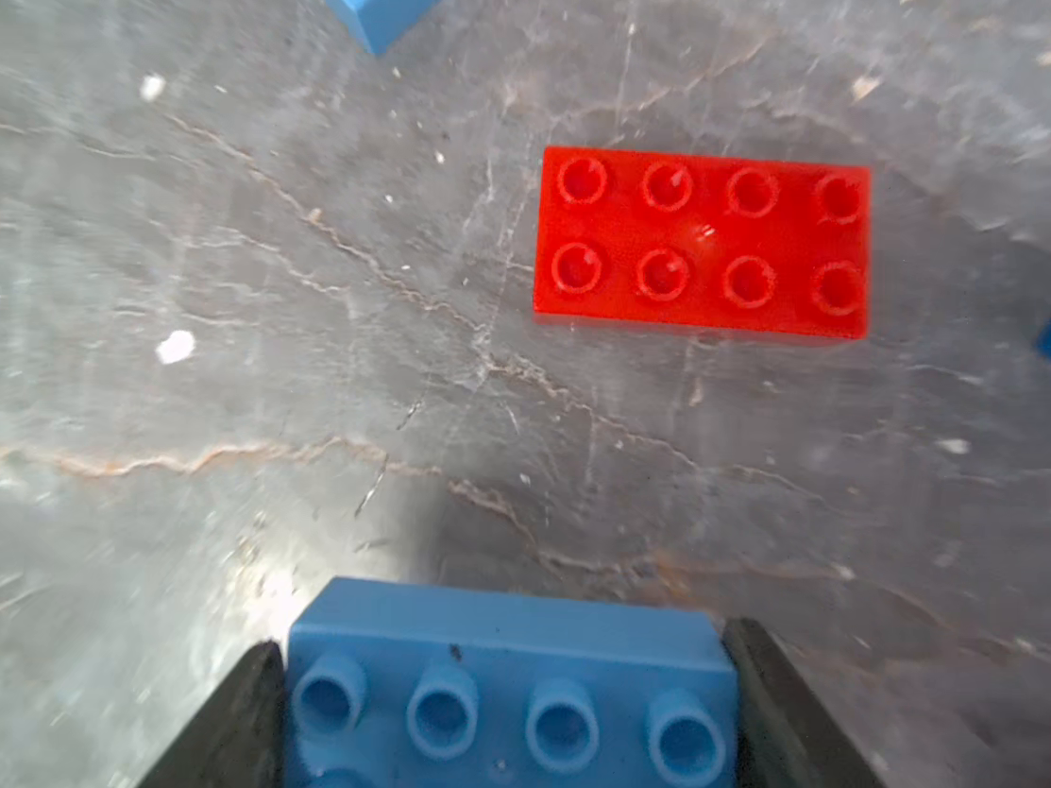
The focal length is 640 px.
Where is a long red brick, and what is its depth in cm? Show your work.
Position in the image: (705, 240)
Edge pixels: (538, 231), (870, 254)
Size in the image = √((870 − 538)² + (254 − 231)²) = 333 px
True size ≈ 6.5 cm
Distance from the camera = focal length × true size / size in the image = 640 × 6.5 / 333 = 12.5 cm
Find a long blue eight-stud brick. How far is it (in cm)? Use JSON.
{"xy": [509, 749], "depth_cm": 9.1}
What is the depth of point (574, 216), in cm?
12.8
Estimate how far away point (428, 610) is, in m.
0.101
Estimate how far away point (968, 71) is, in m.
0.145
